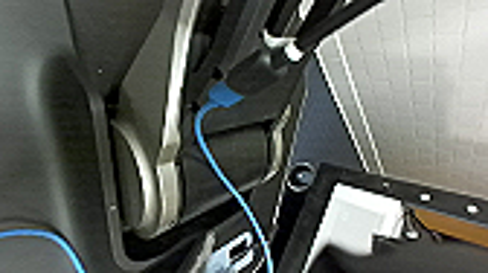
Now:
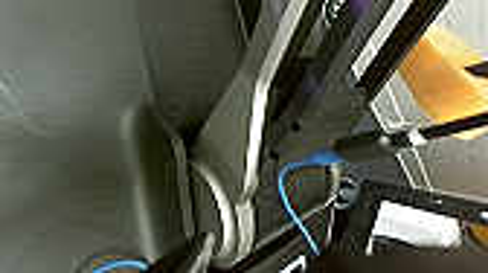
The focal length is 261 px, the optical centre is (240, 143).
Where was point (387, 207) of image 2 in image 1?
[340, 190]
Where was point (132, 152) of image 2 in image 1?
[42, 108]
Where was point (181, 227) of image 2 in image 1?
[101, 195]
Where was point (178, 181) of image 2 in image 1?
[96, 142]
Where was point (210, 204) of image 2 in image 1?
[132, 171]
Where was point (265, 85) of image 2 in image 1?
[186, 30]
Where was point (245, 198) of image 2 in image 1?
[167, 159]
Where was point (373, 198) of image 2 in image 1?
[327, 181]
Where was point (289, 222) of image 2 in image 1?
[224, 191]
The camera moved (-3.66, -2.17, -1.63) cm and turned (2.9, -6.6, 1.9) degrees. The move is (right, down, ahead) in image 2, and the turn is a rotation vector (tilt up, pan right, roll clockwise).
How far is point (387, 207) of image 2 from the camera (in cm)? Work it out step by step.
Same point in image 1: (340, 190)
Lens distortion: small
Corrected for the turn = (340, 190) rotated by (-2.9, 6.6, -1.9) degrees = (379, 203)
Disparity in x = 379 − 387 = -8 px, too small to triangulate
Depth ≈ 90.6 cm
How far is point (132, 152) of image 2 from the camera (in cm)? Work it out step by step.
Same point in image 1: (42, 108)
Lens distortion: small
Corrected for the turn = (42, 108) rotated by (-2.9, 6.6, -1.9) degrees = (86, 129)
Disparity in x = 86 − 132 = -46 px
Pixels from centre = 86 − 240 = -154 px
Depth = (focal length × move right − pixels from centre × move ahead) / disparity = (261 × (-3.66) − (-154) × (-1.63)) / (-46) = (-955.26 − 251.02) / (-46) = -1206.28 / (-46) = 26.2 cm
